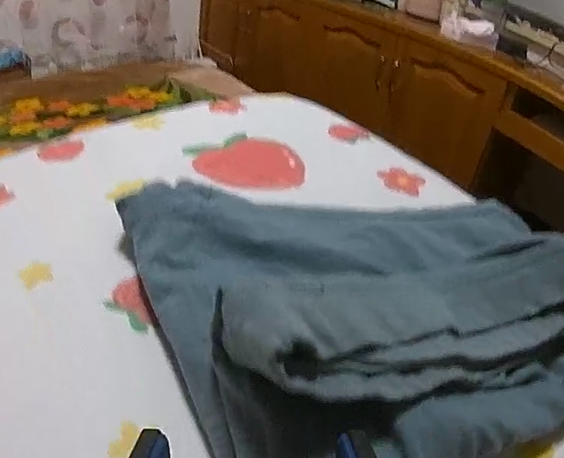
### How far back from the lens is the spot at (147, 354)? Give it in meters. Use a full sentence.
The camera is separated from the spot at (147, 354) by 0.173 m.

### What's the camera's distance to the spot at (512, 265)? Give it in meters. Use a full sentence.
From the lens, the spot at (512, 265) is about 0.199 m away.

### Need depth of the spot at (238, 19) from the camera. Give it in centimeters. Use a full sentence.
Relative to the camera, the spot at (238, 19) sits at a depth of 187.2 cm.

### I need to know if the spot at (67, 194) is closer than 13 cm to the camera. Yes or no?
No

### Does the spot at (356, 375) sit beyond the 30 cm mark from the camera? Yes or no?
No

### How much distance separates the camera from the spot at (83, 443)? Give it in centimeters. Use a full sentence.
The range from the camera to the spot at (83, 443) is 13.6 cm.

